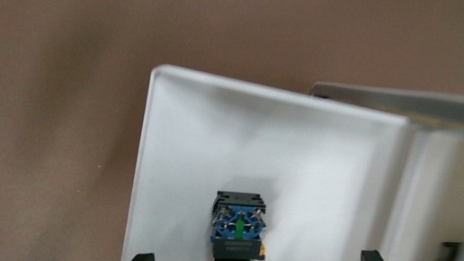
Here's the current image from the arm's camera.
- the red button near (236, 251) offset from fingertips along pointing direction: 6 cm
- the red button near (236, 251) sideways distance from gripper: 2 cm left
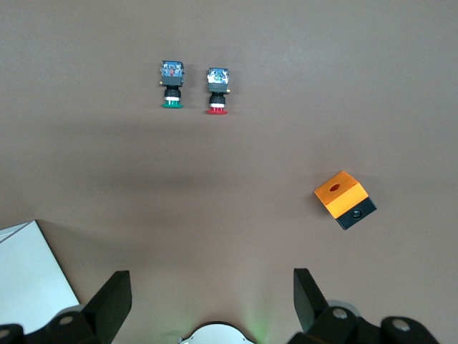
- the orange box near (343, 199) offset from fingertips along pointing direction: 32 cm
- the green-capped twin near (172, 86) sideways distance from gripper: 9 cm left
